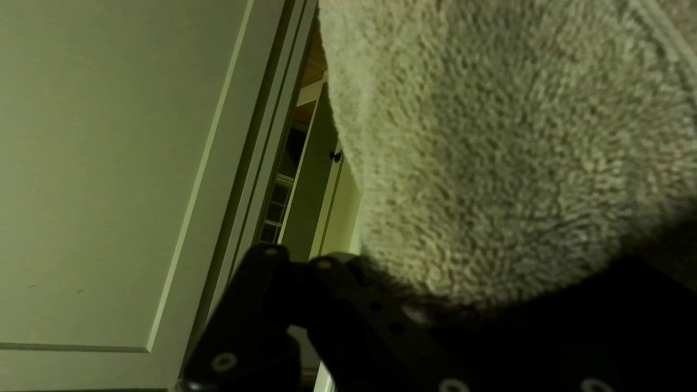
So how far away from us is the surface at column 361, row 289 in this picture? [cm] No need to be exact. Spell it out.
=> Ten centimetres.
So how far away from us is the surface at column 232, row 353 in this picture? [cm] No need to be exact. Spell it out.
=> Nine centimetres.
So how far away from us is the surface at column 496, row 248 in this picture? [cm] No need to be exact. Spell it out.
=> Eleven centimetres.
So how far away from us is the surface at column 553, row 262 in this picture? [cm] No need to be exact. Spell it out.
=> Ten centimetres.
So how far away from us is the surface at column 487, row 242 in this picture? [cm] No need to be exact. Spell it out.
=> Eleven centimetres.
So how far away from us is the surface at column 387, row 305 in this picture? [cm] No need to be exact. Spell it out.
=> Ten centimetres.
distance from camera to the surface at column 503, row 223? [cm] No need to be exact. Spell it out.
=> Eleven centimetres.
